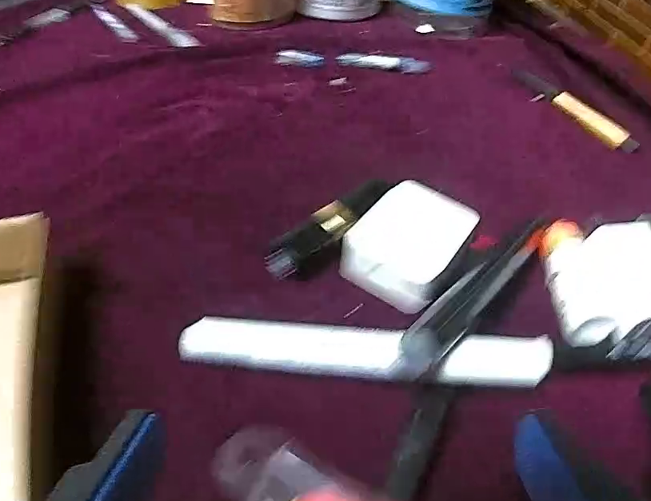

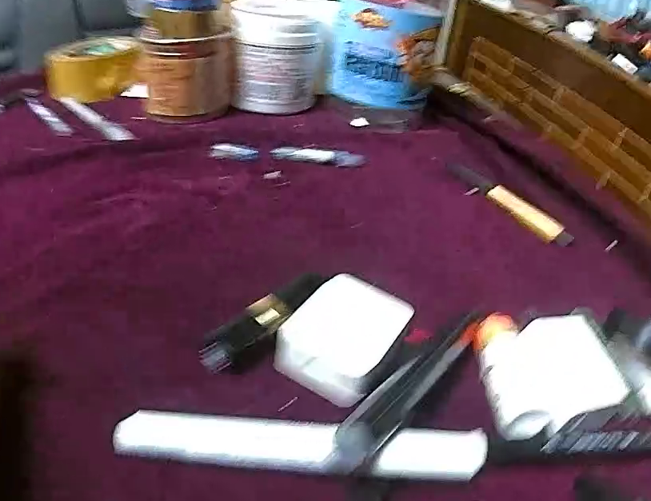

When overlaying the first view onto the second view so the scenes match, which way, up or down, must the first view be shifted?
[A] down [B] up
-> A
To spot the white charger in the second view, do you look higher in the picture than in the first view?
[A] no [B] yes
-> A
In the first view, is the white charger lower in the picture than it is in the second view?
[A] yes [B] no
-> B
